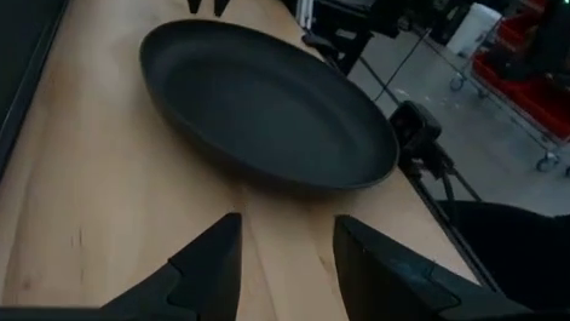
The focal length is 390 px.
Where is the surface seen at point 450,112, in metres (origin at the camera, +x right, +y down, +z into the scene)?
(1.548, -0.453, 3.793)

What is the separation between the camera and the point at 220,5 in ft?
1.45

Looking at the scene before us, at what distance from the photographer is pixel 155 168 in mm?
271

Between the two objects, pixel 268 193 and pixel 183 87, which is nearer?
pixel 268 193

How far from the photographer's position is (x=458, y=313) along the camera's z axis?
59mm

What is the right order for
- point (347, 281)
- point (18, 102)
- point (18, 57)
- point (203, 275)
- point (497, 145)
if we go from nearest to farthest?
point (203, 275) → point (347, 281) → point (18, 102) → point (18, 57) → point (497, 145)

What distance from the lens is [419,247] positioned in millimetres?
337

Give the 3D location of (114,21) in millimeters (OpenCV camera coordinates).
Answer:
(-184, -150, 410)

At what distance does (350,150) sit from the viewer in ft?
1.30

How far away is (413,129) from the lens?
0.43 m

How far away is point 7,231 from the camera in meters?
0.19

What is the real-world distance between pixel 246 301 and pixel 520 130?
14.544ft

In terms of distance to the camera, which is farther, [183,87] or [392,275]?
[183,87]

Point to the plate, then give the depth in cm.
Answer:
(266, 103), 40.3 cm

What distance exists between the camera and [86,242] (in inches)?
8.10

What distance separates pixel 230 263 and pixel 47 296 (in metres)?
0.14

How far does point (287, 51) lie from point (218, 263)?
0.43 m

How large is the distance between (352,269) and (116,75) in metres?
0.31
